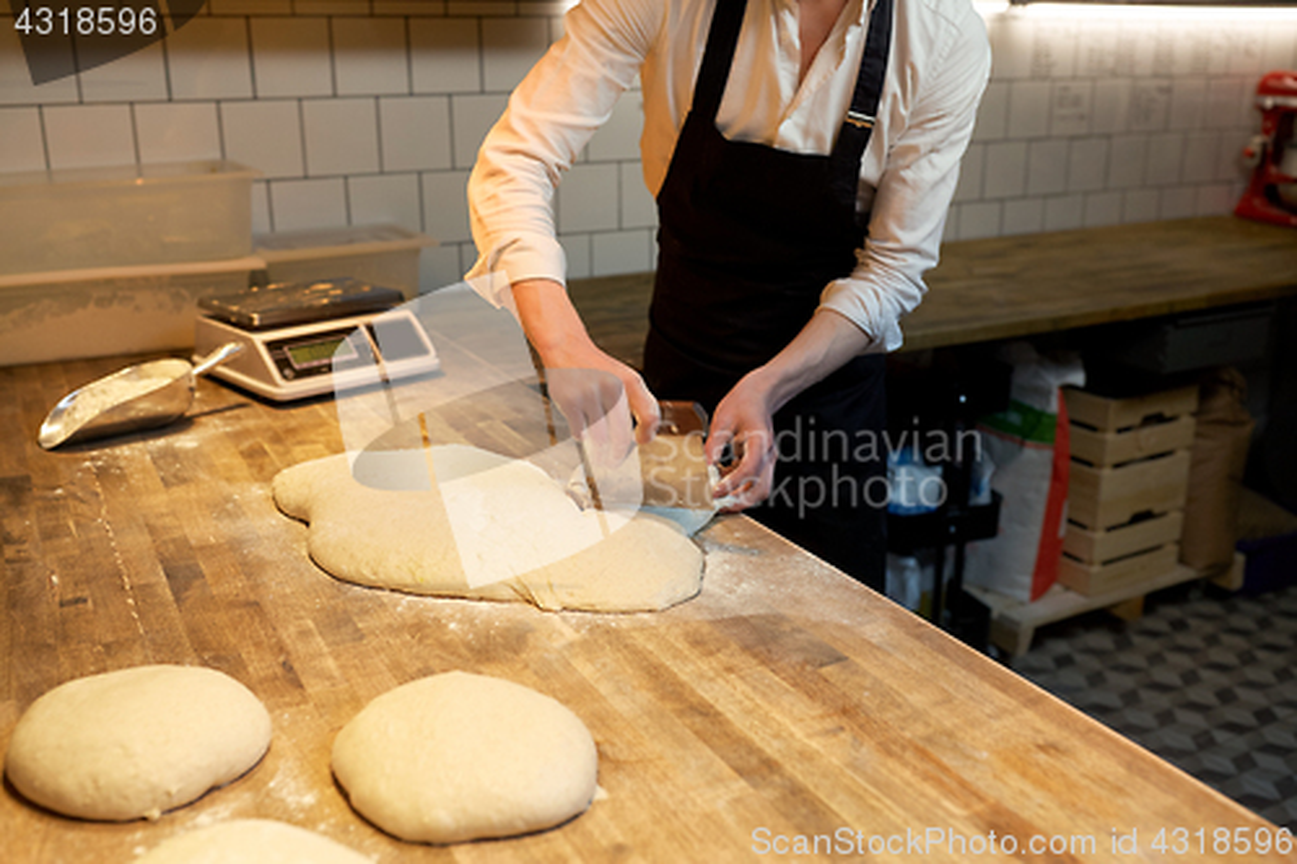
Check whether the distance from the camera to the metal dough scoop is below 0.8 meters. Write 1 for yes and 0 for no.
0
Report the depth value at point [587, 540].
~1.61 meters.
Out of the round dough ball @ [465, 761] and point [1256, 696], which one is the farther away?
Point [1256, 696].
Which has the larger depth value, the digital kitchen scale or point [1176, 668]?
Point [1176, 668].
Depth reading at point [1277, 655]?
~2.85 meters.
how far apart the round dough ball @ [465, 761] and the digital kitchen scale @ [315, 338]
~0.90 meters.
